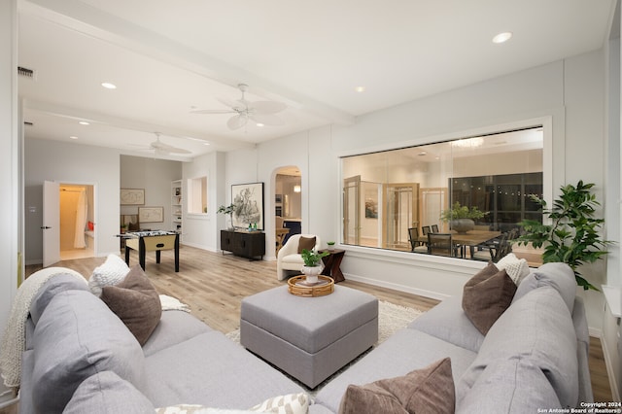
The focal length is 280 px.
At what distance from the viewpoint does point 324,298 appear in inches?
98.6

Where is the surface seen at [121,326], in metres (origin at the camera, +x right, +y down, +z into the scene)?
(-0.83, 0.52, 1.21)

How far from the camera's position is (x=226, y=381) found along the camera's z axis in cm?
138

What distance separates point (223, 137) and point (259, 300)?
494 cm

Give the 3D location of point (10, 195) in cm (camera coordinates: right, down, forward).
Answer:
(-208, -8, 192)

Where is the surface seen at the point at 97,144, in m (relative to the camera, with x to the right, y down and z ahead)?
(-5.36, -1.57, 6.97)

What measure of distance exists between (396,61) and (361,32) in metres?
0.70

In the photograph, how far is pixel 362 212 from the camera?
204 inches

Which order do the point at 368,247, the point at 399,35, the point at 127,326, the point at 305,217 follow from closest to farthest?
the point at 127,326, the point at 399,35, the point at 368,247, the point at 305,217

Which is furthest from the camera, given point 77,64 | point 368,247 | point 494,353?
point 368,247

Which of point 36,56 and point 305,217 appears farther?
point 305,217

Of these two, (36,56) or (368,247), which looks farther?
(368,247)

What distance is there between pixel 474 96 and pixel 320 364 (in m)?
3.72

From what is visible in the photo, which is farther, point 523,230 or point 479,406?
point 523,230

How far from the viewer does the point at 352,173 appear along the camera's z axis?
5.19 m

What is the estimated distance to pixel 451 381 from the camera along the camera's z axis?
0.86 meters

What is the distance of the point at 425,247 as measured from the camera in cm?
425

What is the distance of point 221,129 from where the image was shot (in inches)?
231

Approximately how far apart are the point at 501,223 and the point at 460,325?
2.27m

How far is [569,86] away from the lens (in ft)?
9.96

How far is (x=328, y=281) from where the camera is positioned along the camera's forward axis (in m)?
2.84

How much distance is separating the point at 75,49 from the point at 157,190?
25.2 feet

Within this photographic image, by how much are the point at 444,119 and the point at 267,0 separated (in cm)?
284
